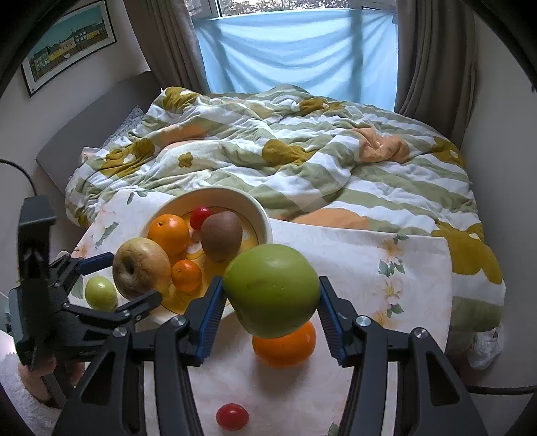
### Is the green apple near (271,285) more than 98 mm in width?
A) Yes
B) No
B)

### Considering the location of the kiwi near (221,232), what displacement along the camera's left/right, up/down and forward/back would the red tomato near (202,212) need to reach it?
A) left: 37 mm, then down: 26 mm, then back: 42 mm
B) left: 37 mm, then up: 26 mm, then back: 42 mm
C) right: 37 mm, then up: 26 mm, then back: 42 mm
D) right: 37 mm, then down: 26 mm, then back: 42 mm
D)

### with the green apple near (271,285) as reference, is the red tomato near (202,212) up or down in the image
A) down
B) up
B)

